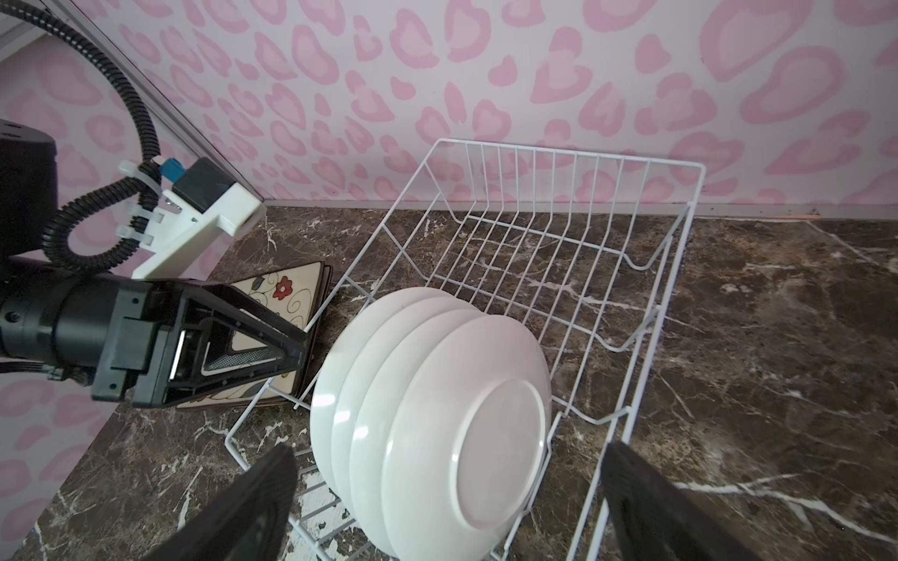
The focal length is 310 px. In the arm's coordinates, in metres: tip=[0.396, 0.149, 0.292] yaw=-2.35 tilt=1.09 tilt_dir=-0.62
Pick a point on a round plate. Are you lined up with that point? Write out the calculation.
Round plate: at (466, 442)
Spot straight below the gripper: (524, 495)
Gap right in the picture ≈ -0.027 m
Gap up in the picture ≈ 0.025 m
Picture right, in the arm's axes = (cos(yaw), sin(yaw)) = (cos(-2.35), sin(-2.35)) = (-0.703, -0.711)
Picture up, in the arm's axes = (-sin(yaw), cos(yaw)) = (0.711, -0.703)
Move = gap right * picture right + gap up * picture up = -0.027 * (-0.703, -0.711) + 0.025 * (0.711, -0.703) = (0.037, 0.002) m
New position = tip + move = (0.396, 0.149) + (0.037, 0.002) = (0.433, 0.151) m
Distance to move = sqrt(0.037^2 + 0.002^2) = 0.037 m
Lined up (within 0.02 m)? 0.037 >= 0.02, so no
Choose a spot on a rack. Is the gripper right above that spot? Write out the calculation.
Rack: at (534, 230)
Spot straight below the gripper: (524, 495)
Gap right in the picture ≈ 0.051 m
Gap up in the picture ≈ 0.320 m
Picture right, in the arm's axes = (cos(yaw), sin(yaw)) = (cos(-2.35), sin(-2.35)) = (-0.703, -0.711)
Picture up, in the arm's axes = (-sin(yaw), cos(yaw)) = (0.711, -0.703)
Move = gap right * picture right + gap up * picture up = 0.051 * (-0.703, -0.711) + 0.320 * (0.711, -0.703) = (0.192, -0.261) m
New position = tip + move = (0.396, 0.149) + (0.192, -0.261) = (0.588, -0.112) m
Distance to move = sqrt(0.192^2 + (-0.261)^2) = 0.324 m
Lined up (within 0.02 m)? 0.324 >= 0.02, so no
